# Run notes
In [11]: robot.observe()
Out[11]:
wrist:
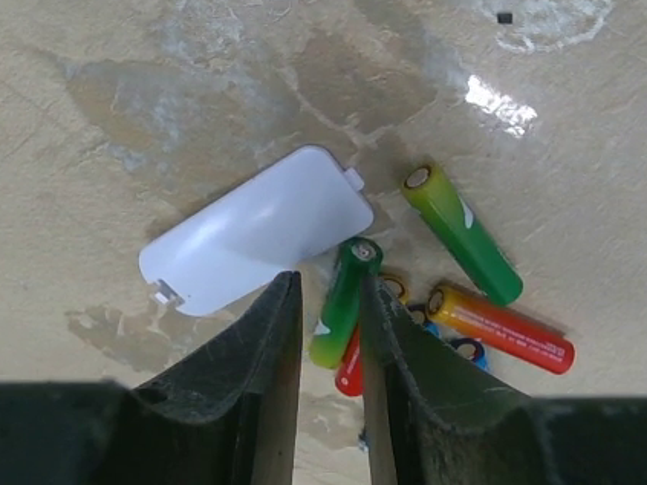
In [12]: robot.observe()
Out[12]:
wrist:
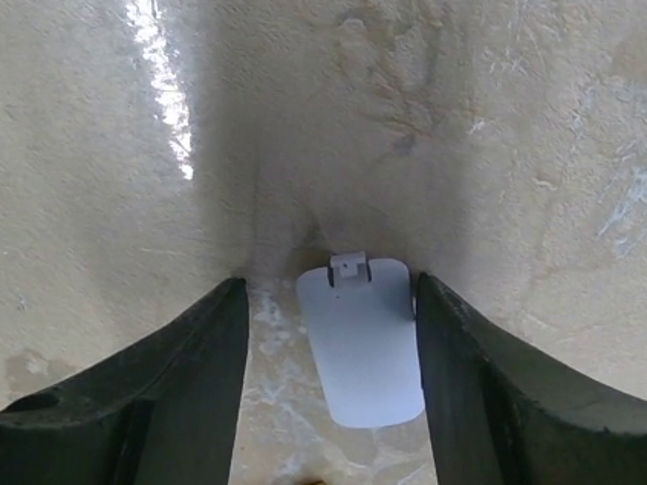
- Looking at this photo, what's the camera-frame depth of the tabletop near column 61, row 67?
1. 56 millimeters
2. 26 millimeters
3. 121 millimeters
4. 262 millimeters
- 3
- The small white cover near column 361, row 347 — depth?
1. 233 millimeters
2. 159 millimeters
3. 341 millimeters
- 2
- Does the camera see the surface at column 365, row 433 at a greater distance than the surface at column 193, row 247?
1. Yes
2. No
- 1
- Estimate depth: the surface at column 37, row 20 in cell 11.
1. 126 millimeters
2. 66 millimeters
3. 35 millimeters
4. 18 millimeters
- 1
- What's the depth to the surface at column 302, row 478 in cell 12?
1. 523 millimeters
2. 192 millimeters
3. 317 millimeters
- 2
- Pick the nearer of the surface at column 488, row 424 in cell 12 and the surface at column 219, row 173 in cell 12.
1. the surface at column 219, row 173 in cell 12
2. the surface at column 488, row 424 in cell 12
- 2
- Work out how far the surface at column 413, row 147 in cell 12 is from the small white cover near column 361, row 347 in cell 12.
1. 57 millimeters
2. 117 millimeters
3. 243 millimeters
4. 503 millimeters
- 1
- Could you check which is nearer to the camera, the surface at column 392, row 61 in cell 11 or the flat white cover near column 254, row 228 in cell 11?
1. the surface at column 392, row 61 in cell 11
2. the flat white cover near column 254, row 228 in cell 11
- 1
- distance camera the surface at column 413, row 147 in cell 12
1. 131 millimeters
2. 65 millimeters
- 1
